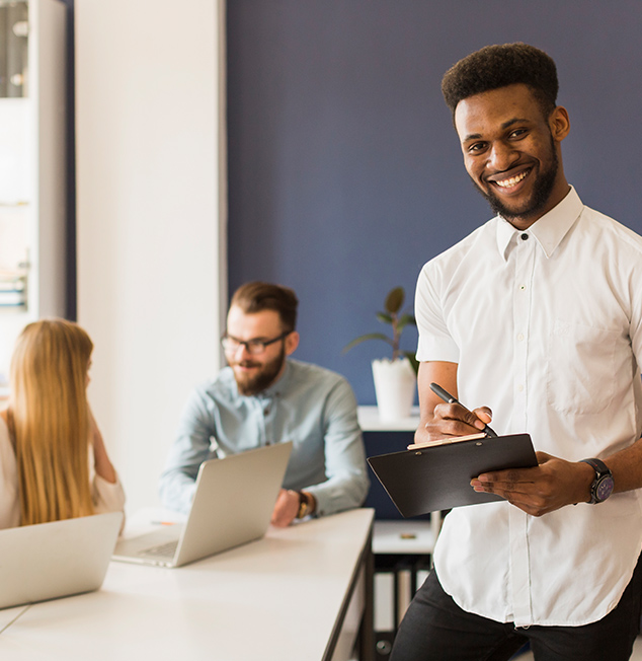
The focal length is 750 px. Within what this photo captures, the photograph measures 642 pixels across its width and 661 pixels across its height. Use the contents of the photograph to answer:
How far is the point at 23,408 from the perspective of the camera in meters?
1.77

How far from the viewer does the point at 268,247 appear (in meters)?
3.41

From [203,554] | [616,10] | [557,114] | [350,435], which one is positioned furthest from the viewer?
[616,10]

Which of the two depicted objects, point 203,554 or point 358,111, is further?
point 358,111

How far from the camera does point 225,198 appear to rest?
3398 millimetres

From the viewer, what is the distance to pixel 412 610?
144 centimetres

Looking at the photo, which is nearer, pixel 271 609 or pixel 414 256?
pixel 271 609

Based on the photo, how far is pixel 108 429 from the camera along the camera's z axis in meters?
3.32

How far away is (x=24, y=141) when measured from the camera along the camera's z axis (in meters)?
3.39

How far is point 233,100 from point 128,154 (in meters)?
0.53

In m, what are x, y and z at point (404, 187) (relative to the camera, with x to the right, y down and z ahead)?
(0.37, -0.63, 3.33)

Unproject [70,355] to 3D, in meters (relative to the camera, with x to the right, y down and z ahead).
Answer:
(-0.62, 0.06, 1.86)

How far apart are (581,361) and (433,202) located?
2.15 meters

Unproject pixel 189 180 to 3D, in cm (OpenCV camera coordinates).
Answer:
(-57, -65, 326)

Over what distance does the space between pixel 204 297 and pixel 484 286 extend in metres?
2.07

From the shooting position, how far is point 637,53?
10.4ft

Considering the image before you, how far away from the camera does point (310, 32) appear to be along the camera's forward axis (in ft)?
11.0

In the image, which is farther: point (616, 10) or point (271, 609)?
point (616, 10)

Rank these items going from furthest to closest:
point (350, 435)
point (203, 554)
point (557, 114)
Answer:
1. point (350, 435)
2. point (203, 554)
3. point (557, 114)

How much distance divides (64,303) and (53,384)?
1791mm

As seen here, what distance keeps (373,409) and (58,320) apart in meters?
1.68

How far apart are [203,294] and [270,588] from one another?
1.90m

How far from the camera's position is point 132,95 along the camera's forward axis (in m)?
3.28
